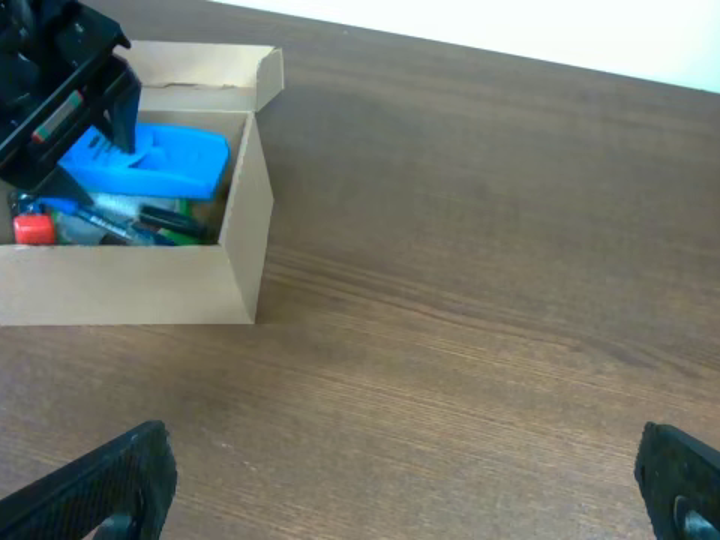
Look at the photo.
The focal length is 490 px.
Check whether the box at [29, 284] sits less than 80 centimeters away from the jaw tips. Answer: Yes.
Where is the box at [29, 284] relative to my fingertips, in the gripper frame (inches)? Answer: Left 10.1 inches / down 2.9 inches / forward 8.5 inches.
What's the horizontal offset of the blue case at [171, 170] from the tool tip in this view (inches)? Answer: Left 6.7 inches.
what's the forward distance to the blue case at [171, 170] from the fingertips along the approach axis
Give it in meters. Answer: 0.267 meters.
